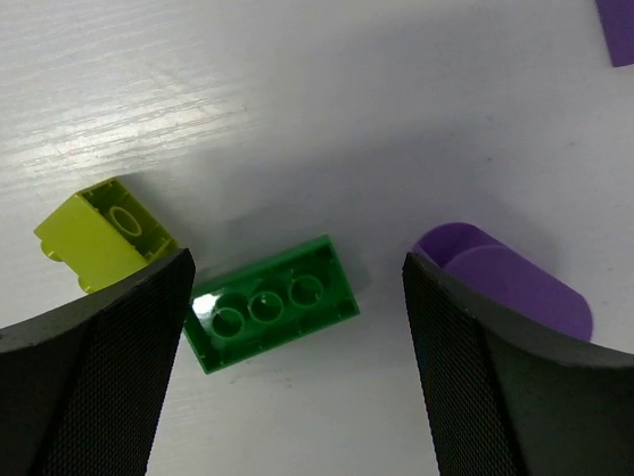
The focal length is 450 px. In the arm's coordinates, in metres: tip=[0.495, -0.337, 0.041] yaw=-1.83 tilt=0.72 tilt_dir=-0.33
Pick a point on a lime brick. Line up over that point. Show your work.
Lime brick: at (105, 230)
Going straight down, the gripper lands at: (295, 247)
Error right in the image ≈ -0.060 m
Error up in the image ≈ 0.010 m
Image right, in the arm's axes = (cos(yaw), sin(yaw)) = (cos(-1.83), sin(-1.83)) = (-0.256, -0.967)
Image up, in the arm's axes = (-sin(yaw), cos(yaw)) = (0.967, -0.256)
Move = error right · image right + error up · image up = -0.060 · (-0.256, -0.967) + 0.010 · (0.967, -0.256) = (0.025, 0.055) m
Goal = tip + move = (0.495, -0.337) + (0.025, 0.055) = (0.520, -0.282) m
Length of the move = √(0.025² + 0.055²) = 0.060 m
Lined up already (within 0.02 m)? 0.060 ≥ 0.02, so no
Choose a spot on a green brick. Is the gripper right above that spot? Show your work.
Green brick: at (272, 303)
Going straight down, the gripper lands at: (295, 247)
Error right in the image ≈ -0.008 m
Error up in the image ≈ -0.023 m
Image right, in the arm's axes = (cos(yaw), sin(yaw)) = (cos(-1.83), sin(-1.83)) = (-0.256, -0.967)
Image up, in the arm's axes = (-sin(yaw), cos(yaw)) = (0.967, -0.256)
Move = error right · image right + error up · image up = -0.008 · (-0.256, -0.967) + (-0.023) · (0.967, -0.256) = (-0.020, 0.014) m
Goal = tip + move = (0.495, -0.337) + (-0.020, 0.014) = (0.475, -0.323) m
Length of the move = √((-0.020)² + 0.014²) = 0.024 m
Lined up (within 0.02 m)? 0.024 ≥ 0.02, so no
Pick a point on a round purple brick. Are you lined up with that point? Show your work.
Round purple brick: at (503, 277)
Going straight down, the gripper lands at: (295, 247)
Error right in the image ≈ 0.066 m
Error up in the image ≈ -0.004 m
Image right, in the arm's axes = (cos(yaw), sin(yaw)) = (cos(-1.83), sin(-1.83)) = (-0.256, -0.967)
Image up, in the arm's axes = (-sin(yaw), cos(yaw)) = (0.967, -0.256)
Move = error right · image right + error up · image up = 0.066 · (-0.256, -0.967) + (-0.004) · (0.967, -0.256) = (-0.021, -0.063) m
Goal = tip + move = (0.495, -0.337) + (-0.021, -0.063) = (0.474, -0.400) m
Length of the move = √((-0.021)² + (-0.063)²) = 0.066 m
Lined up (within 0.02 m)? 0.066 ≥ 0.02, so no
